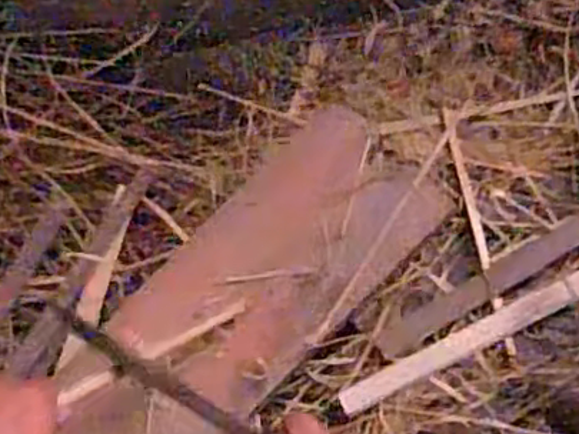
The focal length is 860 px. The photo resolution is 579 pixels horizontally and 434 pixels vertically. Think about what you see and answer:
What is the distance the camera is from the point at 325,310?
2.021ft

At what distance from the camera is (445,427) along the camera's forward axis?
64.6 centimetres

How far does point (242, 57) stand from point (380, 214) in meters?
0.223

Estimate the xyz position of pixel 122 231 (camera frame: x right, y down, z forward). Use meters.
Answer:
(-0.136, 0.012, 0.701)

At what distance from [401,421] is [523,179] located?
229mm

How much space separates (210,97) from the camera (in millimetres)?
752

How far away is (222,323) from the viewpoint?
60.9cm

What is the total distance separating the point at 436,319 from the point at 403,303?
28mm

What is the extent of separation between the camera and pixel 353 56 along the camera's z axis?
0.762 metres

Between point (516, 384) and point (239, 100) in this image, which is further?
point (239, 100)

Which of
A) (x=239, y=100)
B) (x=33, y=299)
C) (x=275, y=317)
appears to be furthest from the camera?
(x=239, y=100)

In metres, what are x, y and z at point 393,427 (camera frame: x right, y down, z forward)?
(0.079, 0.160, 0.647)

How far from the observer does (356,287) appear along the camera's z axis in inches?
24.29

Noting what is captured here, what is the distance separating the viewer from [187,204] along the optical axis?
72.1 cm

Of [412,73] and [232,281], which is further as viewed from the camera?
[412,73]

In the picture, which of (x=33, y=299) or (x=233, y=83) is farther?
(x=233, y=83)

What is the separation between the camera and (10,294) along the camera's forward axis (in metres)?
0.681

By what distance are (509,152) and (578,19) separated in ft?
0.441

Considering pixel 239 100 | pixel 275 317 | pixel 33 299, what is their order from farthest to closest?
pixel 239 100, pixel 33 299, pixel 275 317

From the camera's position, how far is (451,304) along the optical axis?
0.672 meters

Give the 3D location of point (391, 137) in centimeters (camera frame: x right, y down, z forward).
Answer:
(8.7, -6.8, 73.2)

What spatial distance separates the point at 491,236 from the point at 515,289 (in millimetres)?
53

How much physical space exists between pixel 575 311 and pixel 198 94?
364mm
